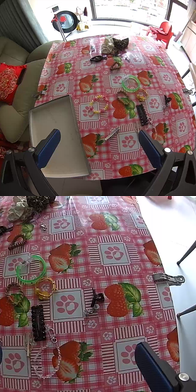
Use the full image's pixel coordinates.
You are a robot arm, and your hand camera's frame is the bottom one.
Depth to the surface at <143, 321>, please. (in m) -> around 0.342 metres
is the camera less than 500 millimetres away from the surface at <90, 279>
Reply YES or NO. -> YES
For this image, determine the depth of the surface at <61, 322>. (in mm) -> around 326 millimetres
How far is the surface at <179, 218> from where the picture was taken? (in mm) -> around 1311 millimetres
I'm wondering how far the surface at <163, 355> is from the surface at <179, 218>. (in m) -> around 1.509 metres
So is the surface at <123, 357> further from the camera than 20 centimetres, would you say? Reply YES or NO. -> YES
